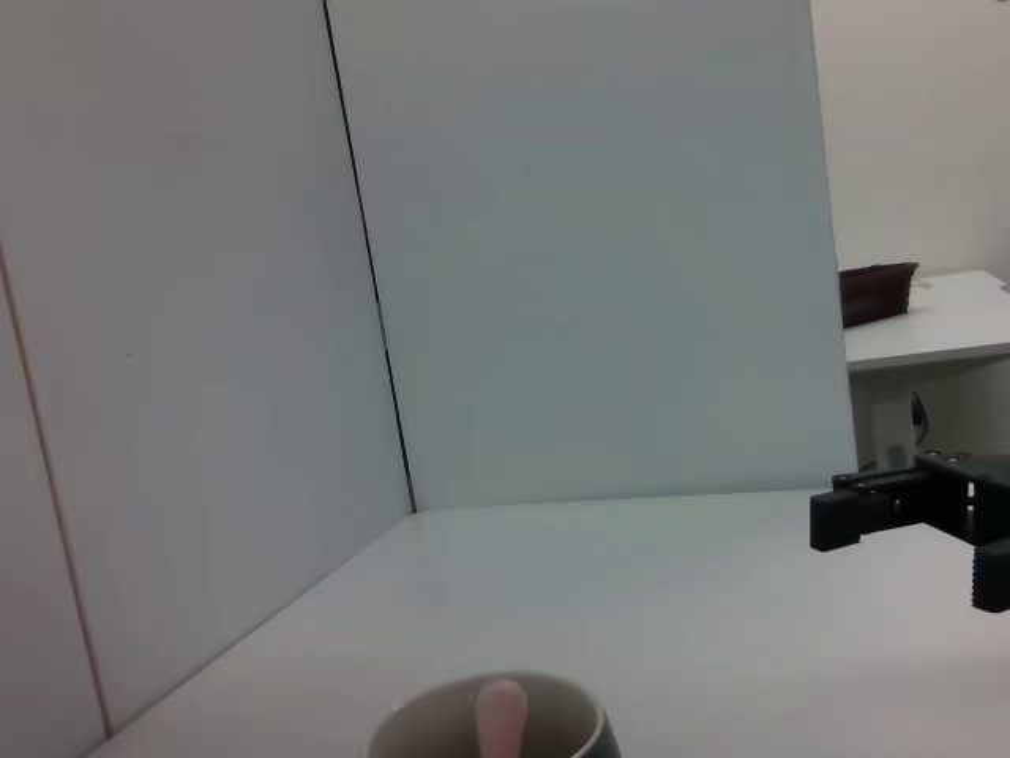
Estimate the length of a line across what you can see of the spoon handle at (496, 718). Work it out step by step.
True span ≈ 1.7 cm
Edge pixels: (477, 718), (526, 718)
Span in the image = 526 − 477 = 49 px
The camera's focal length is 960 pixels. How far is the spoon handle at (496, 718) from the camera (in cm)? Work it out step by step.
Distance = focal length × true span ÷ span in the image = 960 × 1.7 ÷ 49 = 33.3 cm
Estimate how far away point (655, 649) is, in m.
0.537
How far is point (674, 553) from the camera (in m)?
0.687
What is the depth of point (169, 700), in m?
0.581
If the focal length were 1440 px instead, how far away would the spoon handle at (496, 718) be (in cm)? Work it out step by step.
Distance = focal length × true span ÷ span in the image = 1440 × 1.7 ÷ 49 = 50.0 cm
